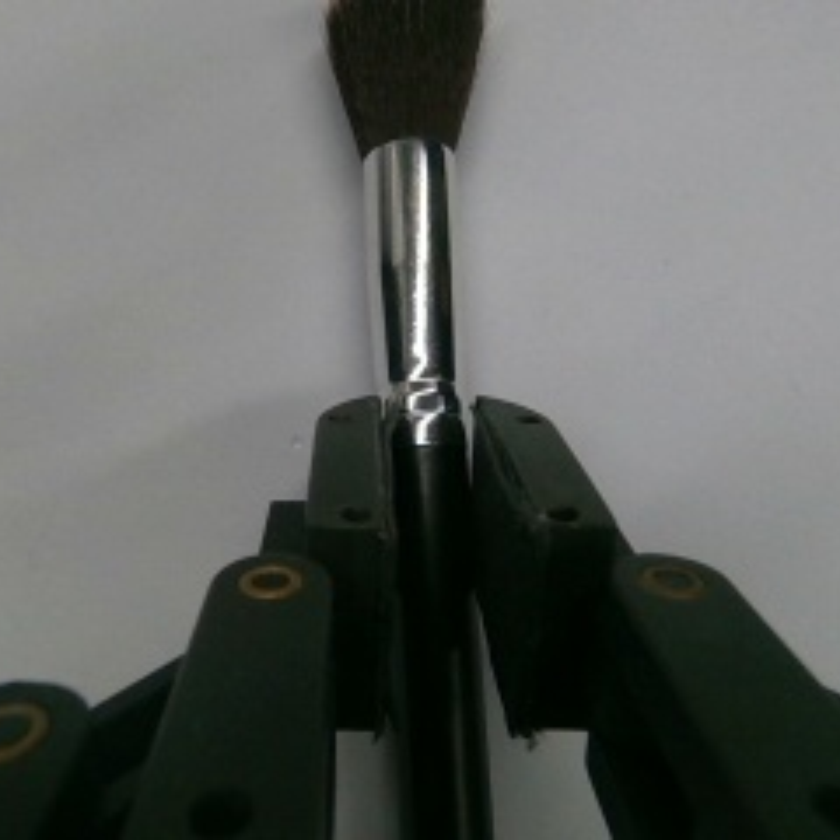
Edge to edge, how wide is the silver ferrule, in inches? Number only.
=> 0.4
